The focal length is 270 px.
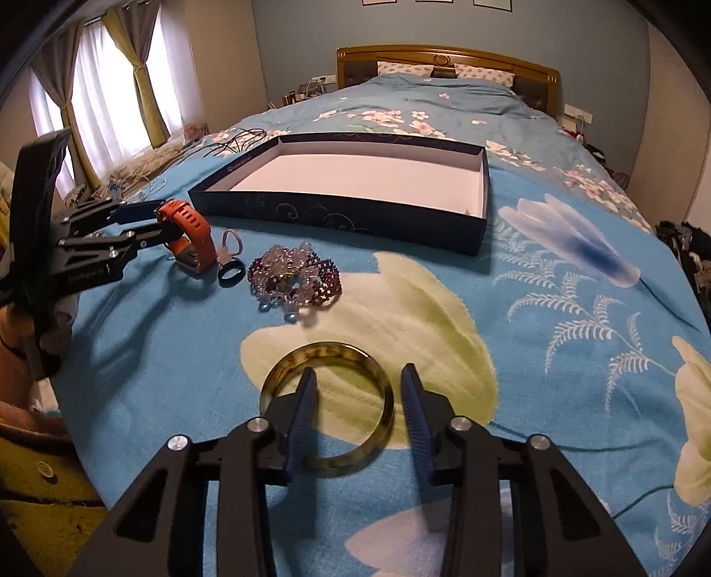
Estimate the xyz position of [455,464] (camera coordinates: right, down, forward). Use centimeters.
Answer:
(2.8, 4.4, 6.4)

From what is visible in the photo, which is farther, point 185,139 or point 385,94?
point 185,139

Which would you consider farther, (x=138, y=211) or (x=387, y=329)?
(x=138, y=211)

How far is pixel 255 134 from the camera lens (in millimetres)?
910

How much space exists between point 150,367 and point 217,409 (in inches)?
2.72

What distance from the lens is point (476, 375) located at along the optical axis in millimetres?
125

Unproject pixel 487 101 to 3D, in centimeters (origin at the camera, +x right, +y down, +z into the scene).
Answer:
(78.4, -123.6, 114.6)

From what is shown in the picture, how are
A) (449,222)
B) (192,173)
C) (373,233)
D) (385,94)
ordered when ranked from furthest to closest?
(385,94) > (192,173) > (373,233) > (449,222)

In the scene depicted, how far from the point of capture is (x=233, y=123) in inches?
80.59

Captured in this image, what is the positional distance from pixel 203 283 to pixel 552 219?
0.33 m

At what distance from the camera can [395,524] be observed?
0.08m

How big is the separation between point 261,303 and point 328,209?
0.292 ft

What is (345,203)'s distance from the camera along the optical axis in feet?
0.63

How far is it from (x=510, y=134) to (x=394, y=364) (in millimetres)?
1090

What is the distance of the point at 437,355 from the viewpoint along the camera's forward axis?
0.442 feet

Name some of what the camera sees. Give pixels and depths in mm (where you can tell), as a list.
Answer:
- soft blue flowered bedspread (555, 355): 123 mm
- dark ring (231, 270)
- shallow dark box (347, 217): 201 mm
- amber bangle (326, 410)

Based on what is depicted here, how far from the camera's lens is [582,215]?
0.22 metres

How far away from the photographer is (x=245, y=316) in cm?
16.4
